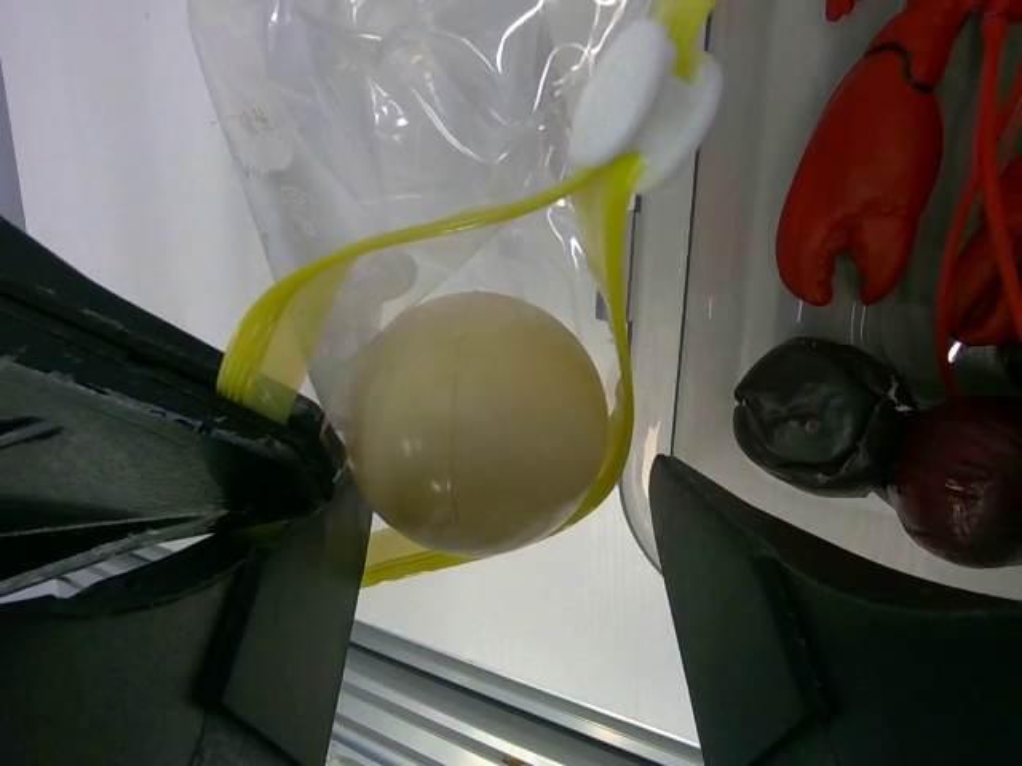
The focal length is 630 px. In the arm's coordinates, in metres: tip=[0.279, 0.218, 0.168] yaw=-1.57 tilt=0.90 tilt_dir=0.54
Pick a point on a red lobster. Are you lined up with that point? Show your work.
Red lobster: at (859, 190)
Spot straight below the gripper: (702, 394)
Offset right in the picture ≈ 0.060 m
Offset up in the picture ≈ 0.077 m
Picture right, in the arm's axes = (cos(yaw), sin(yaw)) = (cos(-1.57), sin(-1.57)) = (0.001, -1.000)
Picture up, in the arm's axes = (-sin(yaw), cos(yaw)) = (1.000, 0.001)
Move = offset right × picture right + offset up × picture up = 0.060 × (0.001, -1.000) + 0.077 × (1.000, 0.001) = (0.077, -0.060) m
Target = tip + move = (0.279, 0.218) + (0.077, -0.060) = (0.356, 0.158) m
Distance to move = √(0.077² + (-0.060)²) = 0.098 m
Lined up (within 0.02 m)? 0.098 ≥ 0.02, so no
